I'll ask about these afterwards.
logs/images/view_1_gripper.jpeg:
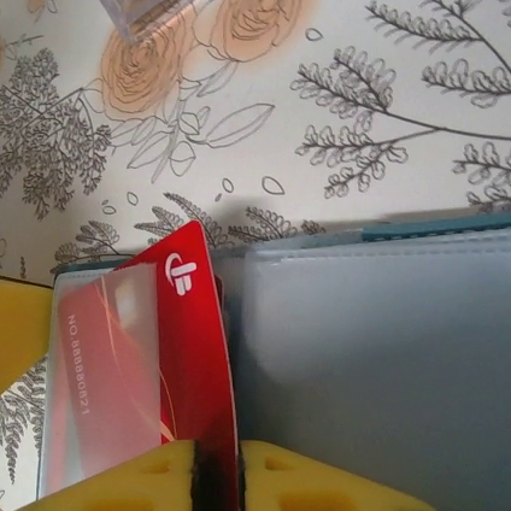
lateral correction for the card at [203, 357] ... left: 0.003 m
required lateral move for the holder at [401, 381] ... right
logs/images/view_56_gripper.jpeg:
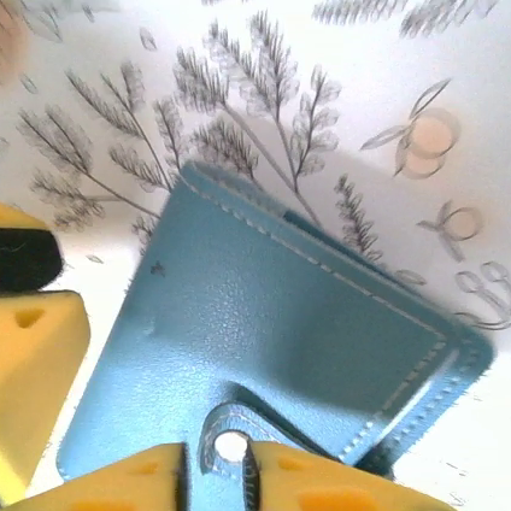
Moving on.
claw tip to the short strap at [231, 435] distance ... 0.019 m
